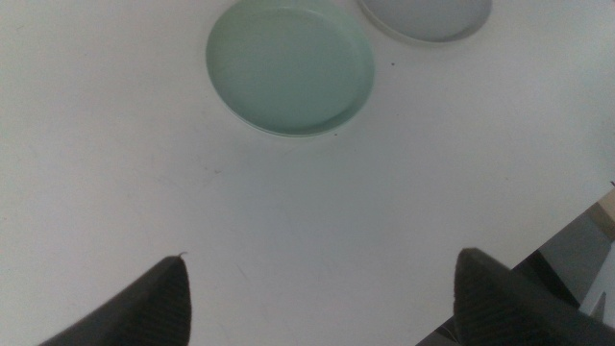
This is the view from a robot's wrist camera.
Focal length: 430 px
**Work out how far the green bowl near (288,64) is from the camera's viewpoint.
(A) 97 centimetres
(B) 49 centimetres**
(B) 49 centimetres

**Work out how far the point at (182,294) is from the camera's viewpoint.
(A) 11 centimetres
(B) 7 centimetres**
(A) 11 centimetres

**Work out how far the point at (584,203) is from the camera's viewpoint.
(A) 48 centimetres
(B) 27 centimetres**
(A) 48 centimetres

**Work out how far the grey bowl near (428,14) is from the camera's viewpoint.
(A) 12 centimetres
(B) 5 centimetres
(C) 25 centimetres
(D) 54 centimetres**
(D) 54 centimetres

**Work out how far the point at (275,161) is from the camera's viewpoint.
(A) 44 centimetres
(B) 106 centimetres
(C) 68 centimetres
(D) 28 centimetres**
(A) 44 centimetres

**Work out how far the point at (507,55) is from the camera's viewpoint.
(A) 54 centimetres
(B) 114 centimetres**
(A) 54 centimetres

**camera to the point at (356,95) distance pls
(A) 98 centimetres
(B) 48 centimetres
(C) 198 centimetres**
(B) 48 centimetres

**Work out how far the point at (182,294) is from the grey bowl near (428,14).
(A) 164 centimetres
(B) 92 centimetres
(C) 52 centimetres**
(C) 52 centimetres

